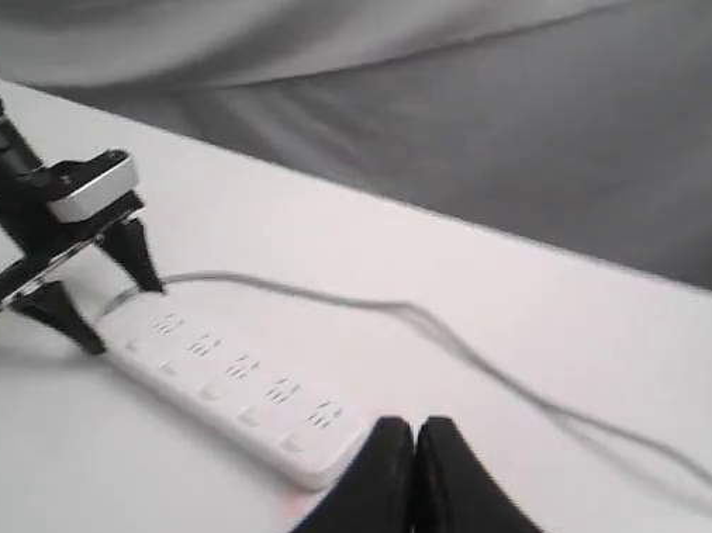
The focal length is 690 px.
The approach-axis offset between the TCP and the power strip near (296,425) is 36 cm.
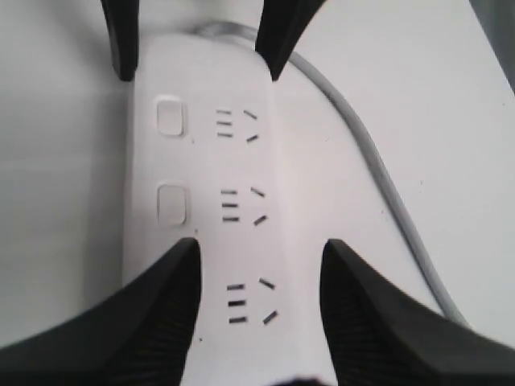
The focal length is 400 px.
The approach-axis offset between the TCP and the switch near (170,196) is 5 cm.
